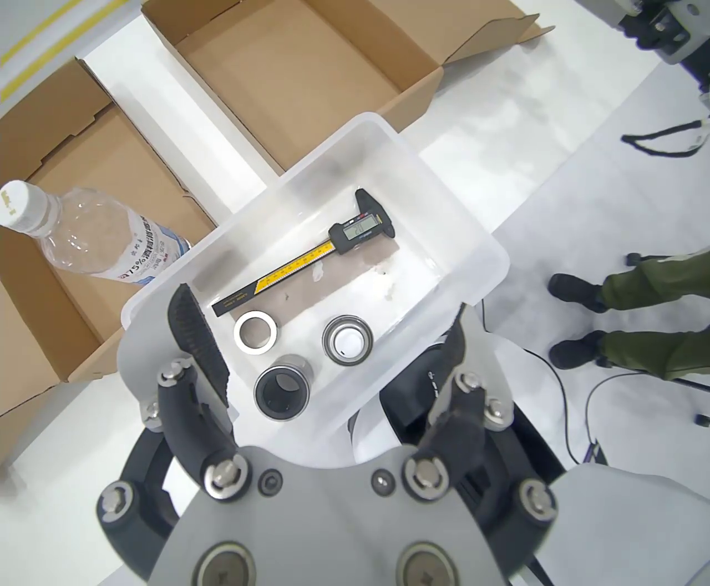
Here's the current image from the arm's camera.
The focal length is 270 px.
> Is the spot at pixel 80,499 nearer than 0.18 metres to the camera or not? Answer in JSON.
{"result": false}
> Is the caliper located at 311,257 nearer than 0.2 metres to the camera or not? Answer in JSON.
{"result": false}
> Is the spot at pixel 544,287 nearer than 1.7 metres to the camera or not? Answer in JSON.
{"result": true}
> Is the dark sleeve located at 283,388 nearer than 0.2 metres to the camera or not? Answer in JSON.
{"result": false}
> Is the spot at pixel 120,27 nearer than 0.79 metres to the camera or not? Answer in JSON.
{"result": true}
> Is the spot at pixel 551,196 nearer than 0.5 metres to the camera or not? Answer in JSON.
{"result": false}
